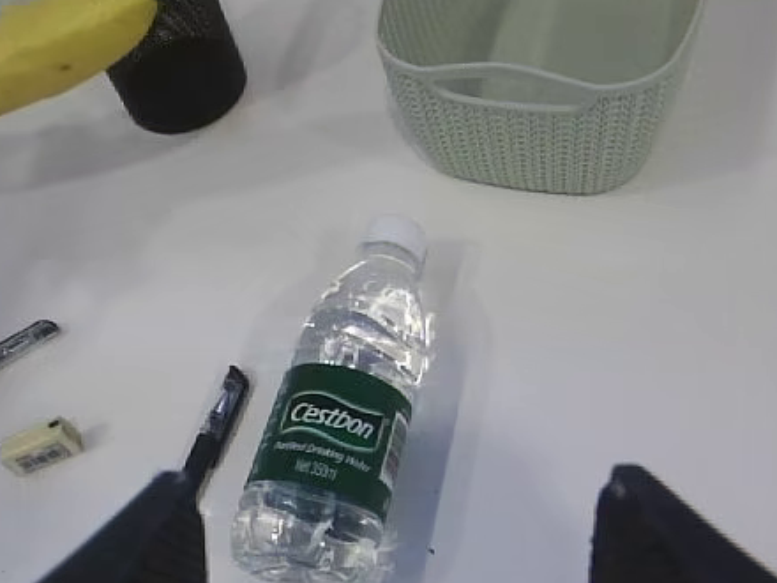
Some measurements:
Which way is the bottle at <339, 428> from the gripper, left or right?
Left.
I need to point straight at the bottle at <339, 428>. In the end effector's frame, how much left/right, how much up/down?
1.8 cm to the left, then 11.4 cm down.
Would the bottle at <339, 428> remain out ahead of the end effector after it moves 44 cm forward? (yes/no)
No.
